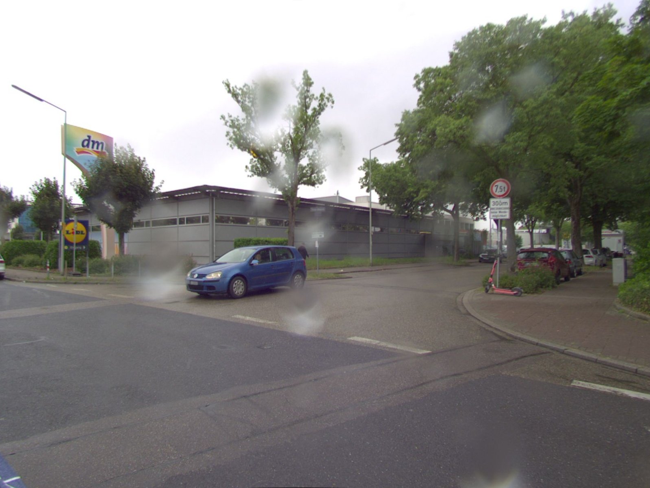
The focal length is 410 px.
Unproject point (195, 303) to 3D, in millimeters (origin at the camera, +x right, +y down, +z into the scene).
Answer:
(-3425, 1522, 10487)

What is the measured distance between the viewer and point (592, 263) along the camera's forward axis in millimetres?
27583

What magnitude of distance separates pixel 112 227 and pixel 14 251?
15.4m

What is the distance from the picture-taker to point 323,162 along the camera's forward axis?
19.4 m

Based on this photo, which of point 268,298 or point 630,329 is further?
point 268,298

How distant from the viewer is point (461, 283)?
53.0 feet

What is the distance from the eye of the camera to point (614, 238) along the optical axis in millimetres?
50153

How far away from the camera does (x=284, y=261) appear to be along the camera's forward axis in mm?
12656

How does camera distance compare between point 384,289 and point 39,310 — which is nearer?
point 39,310

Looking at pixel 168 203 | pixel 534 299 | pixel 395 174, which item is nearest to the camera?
pixel 534 299

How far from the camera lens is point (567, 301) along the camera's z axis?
34.9 feet

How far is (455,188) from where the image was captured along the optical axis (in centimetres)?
3009

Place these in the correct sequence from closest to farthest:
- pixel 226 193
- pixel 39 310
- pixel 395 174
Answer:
pixel 39 310 → pixel 226 193 → pixel 395 174

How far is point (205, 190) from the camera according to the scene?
2501cm

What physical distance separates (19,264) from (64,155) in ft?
45.7

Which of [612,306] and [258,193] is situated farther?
[258,193]

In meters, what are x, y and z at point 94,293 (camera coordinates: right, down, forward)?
(-7.06, 1.48, 11.97)

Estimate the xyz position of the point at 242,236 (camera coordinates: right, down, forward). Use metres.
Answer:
(-5.66, -0.52, 27.34)

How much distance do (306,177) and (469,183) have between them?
15.8 m

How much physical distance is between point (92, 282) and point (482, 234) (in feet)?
150

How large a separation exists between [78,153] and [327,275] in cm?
1645

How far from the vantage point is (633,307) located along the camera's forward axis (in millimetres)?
9032

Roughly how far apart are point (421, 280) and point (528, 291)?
546cm
